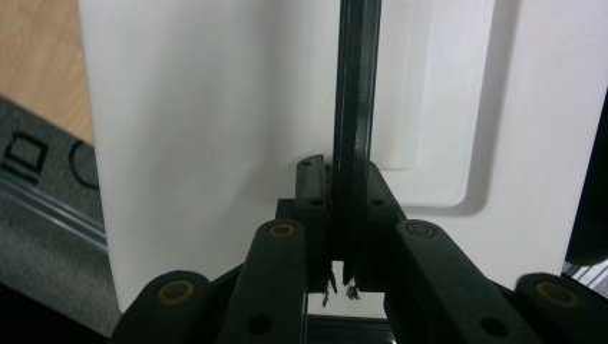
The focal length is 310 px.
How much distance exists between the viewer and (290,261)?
2.54 inches

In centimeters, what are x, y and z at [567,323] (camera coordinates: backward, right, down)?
(-5.1, 4.4, 2.5)

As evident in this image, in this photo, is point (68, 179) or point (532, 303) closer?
point (532, 303)

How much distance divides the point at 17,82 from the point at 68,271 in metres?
1.012

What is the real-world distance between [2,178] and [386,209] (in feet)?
4.209

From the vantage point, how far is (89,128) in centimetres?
29.0

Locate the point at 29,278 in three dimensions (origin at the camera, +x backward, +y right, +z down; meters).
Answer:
(-1.040, -0.924, 0.358)

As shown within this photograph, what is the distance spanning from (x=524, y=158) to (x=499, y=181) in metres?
0.016

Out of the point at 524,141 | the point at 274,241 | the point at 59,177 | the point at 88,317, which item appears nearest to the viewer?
the point at 274,241

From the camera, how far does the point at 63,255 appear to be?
1020 millimetres

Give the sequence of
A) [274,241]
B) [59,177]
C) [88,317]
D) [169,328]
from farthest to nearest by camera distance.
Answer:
[88,317], [59,177], [274,241], [169,328]

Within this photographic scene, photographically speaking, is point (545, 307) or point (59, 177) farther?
point (59, 177)

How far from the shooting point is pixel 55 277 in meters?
1.040

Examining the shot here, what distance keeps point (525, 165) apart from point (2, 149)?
127.4cm

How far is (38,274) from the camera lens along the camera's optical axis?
3.399 feet

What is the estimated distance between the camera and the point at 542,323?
0.178 feet

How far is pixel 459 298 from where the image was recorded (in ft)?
0.178

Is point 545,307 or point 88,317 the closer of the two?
point 545,307

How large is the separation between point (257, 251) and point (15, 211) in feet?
4.221

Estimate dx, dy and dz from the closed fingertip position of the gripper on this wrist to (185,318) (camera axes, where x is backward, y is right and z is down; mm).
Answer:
(62, -29, 17)

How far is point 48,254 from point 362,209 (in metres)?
1.297

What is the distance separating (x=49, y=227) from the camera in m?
0.992

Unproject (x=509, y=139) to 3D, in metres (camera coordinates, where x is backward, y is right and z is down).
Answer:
(-0.153, 0.101, -0.016)

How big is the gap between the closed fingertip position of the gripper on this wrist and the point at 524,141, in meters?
0.109

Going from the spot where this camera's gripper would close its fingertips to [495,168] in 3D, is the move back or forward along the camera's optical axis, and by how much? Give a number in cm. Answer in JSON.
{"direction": "forward", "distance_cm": 4.5}

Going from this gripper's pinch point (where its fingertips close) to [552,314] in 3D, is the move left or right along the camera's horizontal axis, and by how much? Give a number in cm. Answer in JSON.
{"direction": "right", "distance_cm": 3.3}

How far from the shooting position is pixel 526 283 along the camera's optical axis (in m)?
0.060
